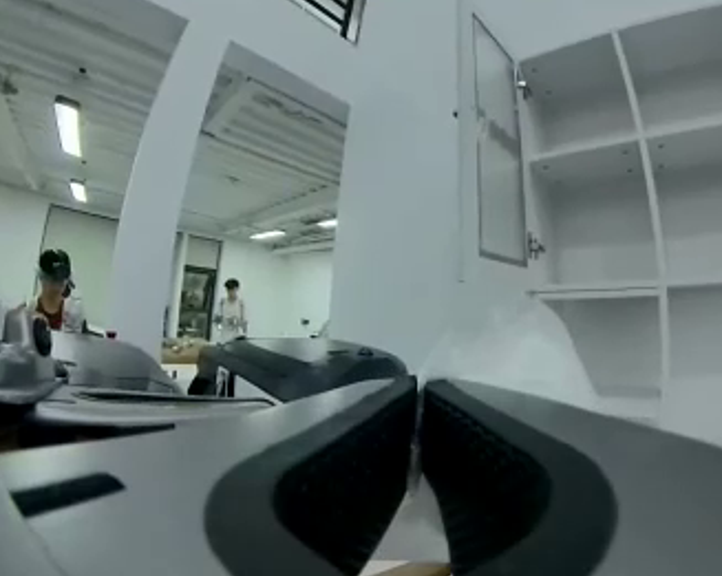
Operator: Between point (625, 171) and point (345, 113), which is at greater depth?
Robot: Point (345, 113) is further.
Operator: Find the depth of point (628, 56).
Robot: Looks like 0.585m.
Operator: Which is nearer in depth, point (444, 391) or point (263, 135)?
Robot: The nearer one is point (444, 391).
Operator: What's the range from the camera to point (217, 34)?
Robot: Around 1.336m.
Operator: I'm checking: point (542, 219) further than 0.5m from the camera?
Robot: Yes.
Operator: Point (625, 171) is how far from point (444, 391)?
Robot: Approximately 0.948m.
